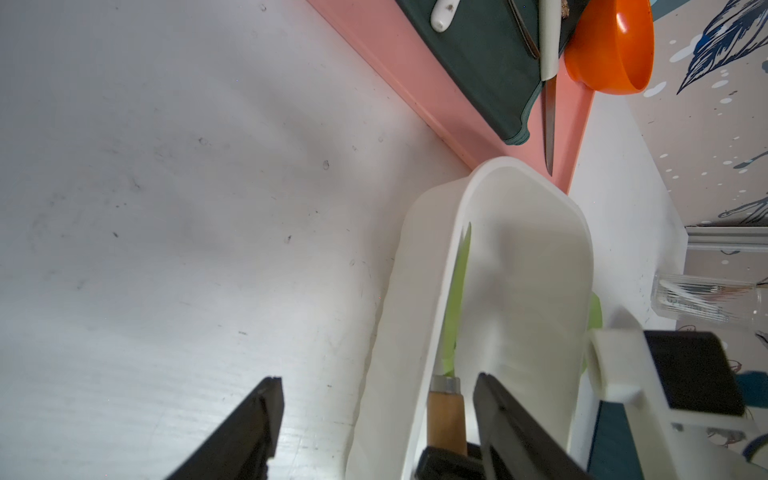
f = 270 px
How far should the end effector advance along its axis to be level with the knife seen at (548, 27)? 260 millimetres
Give the horizontal offset in the image from the fingertips to the knife seen at (548, 27). 167 millimetres right
In the gripper's own frame, what's the up/down move from the current aim to the knife seen at (548, 27)? 139 millimetres up
